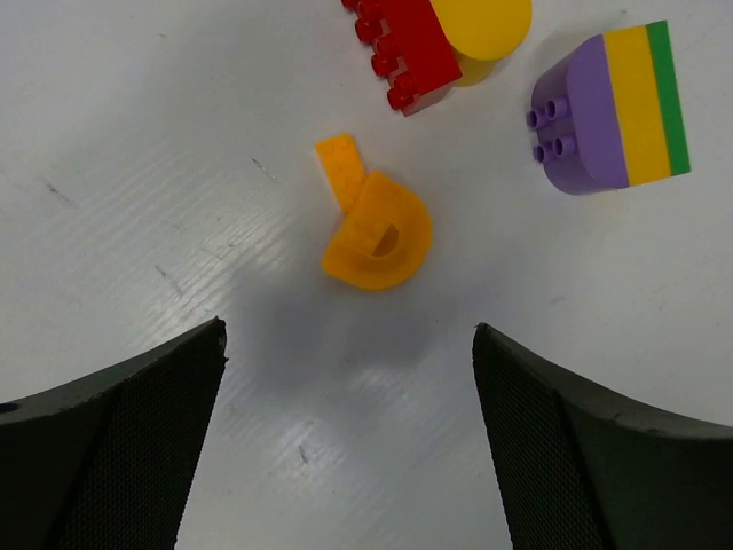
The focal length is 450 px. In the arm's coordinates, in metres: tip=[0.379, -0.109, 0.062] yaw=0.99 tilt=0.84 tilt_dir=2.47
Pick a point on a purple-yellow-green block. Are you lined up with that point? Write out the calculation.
Purple-yellow-green block: at (613, 109)
Where the gripper would land, going straight down: (340, 310)
Offset right in the picture ≈ 0.111 m
Offset up in the picture ≈ 0.086 m
Picture right, in the arm's axes = (cos(yaw), sin(yaw)) = (cos(0.99), sin(0.99)) = (0.549, 0.836)
Picture up, in the arm's axes = (-sin(yaw), cos(yaw)) = (-0.836, 0.549)
Move = offset right · picture right + offset up · picture up = 0.111 · (0.549, 0.836) + 0.086 · (-0.836, 0.549) = (-0.011, 0.140) m
New position = tip + move = (0.379, -0.109) + (-0.011, 0.140) = (0.368, 0.031) m
Length of the move = √((-0.011)² + 0.140²) = 0.140 m
Lined up (within 0.02 m)? 0.140 ≥ 0.02, so no
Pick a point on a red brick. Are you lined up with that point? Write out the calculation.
Red brick: at (407, 52)
Where the gripper would land, going straight down: (340, 310)
Offset right in the picture ≈ 0.024 m
Offset up in the picture ≈ 0.103 m
Picture right, in the arm's axes = (cos(yaw), sin(yaw)) = (cos(0.99), sin(0.99)) = (0.549, 0.836)
Picture up, in the arm's axes = (-sin(yaw), cos(yaw)) = (-0.836, 0.549)
Move = offset right · picture right + offset up · picture up = 0.024 · (0.549, 0.836) + 0.103 · (-0.836, 0.549) = (-0.073, 0.077) m
New position = tip + move = (0.379, -0.109) + (-0.073, 0.077) = (0.306, -0.032) m
Length of the move = √((-0.073)² + 0.077²) = 0.106 m
Lined up (within 0.02 m)? 0.106 ≥ 0.02, so no
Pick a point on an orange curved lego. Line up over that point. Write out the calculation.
Orange curved lego: at (372, 229)
Where the gripper would land, going straight down: (340, 310)
Offset right in the picture ≈ 0.013 m
Offset up in the picture ≈ 0.036 m
Picture right, in the arm's axes = (cos(yaw), sin(yaw)) = (cos(0.99), sin(0.99)) = (0.549, 0.836)
Picture up, in the arm's axes = (-sin(yaw), cos(yaw)) = (-0.836, 0.549)
Move = offset right · picture right + offset up · picture up = 0.013 · (0.549, 0.836) + 0.036 · (-0.836, 0.549) = (-0.023, 0.031) m
New position = tip + move = (0.379, -0.109) + (-0.023, 0.031) = (0.356, -0.078) m
Length of the move = √((-0.023)² + 0.031²) = 0.039 m
Lined up before moving (within 0.02 m)? 0.039 ≥ 0.02, so no
